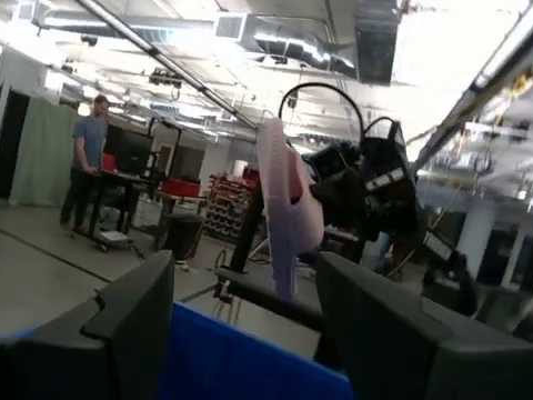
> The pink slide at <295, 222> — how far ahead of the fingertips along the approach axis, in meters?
Approx. 0.239m.
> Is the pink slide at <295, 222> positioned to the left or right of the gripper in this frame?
The pink slide at <295, 222>? right.
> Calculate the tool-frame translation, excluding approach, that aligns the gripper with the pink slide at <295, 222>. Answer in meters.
Shift 0.072m to the right and 0.087m down.
